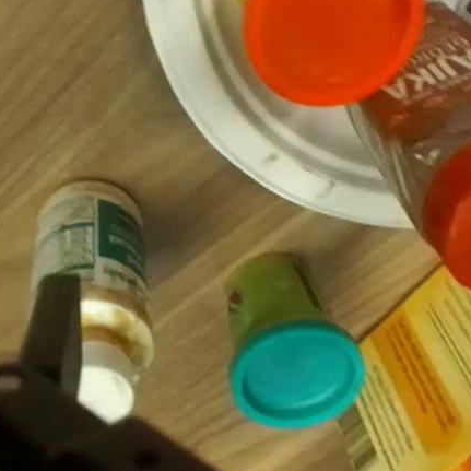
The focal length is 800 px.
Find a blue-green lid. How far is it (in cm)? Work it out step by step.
Position in the image: (296, 367)
Endpoints: (231, 384), (363, 365)
Apparent span = sqrt((363 - 231)**2 + (384 - 365)**2) = 133 px
Real span ~ 5.0 cm
Distance = focal length * real span / apparent span = 800 * 5.0 / 133 = 30.1 cm
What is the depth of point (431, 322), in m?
0.330
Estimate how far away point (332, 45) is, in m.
0.227
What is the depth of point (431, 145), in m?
0.211
